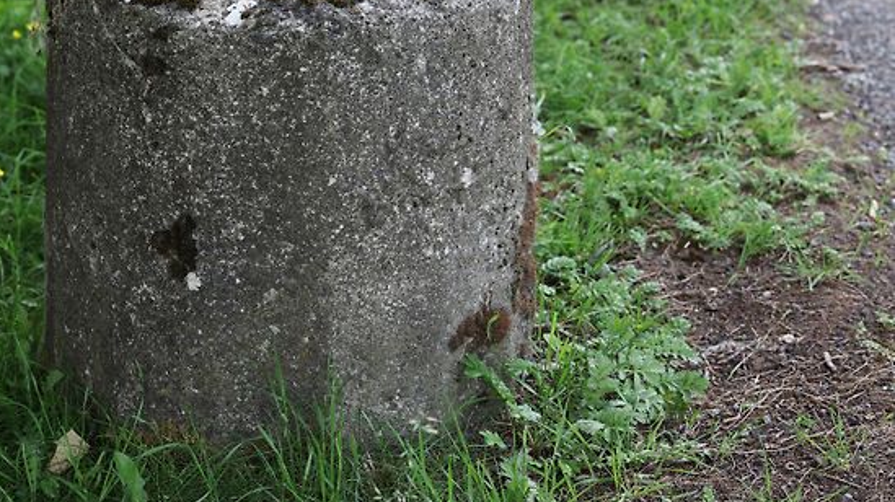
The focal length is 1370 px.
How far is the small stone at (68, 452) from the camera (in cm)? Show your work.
Edge pixels: (81, 436), (49, 472)
Real span ≈ 10.0 cm
Apparent span = √((81 - 49)² + (472 - 436)²) = 48 px
Depth = focal length × real span / apparent span = 1370 × 10.0 / 48 = 285.4 cm
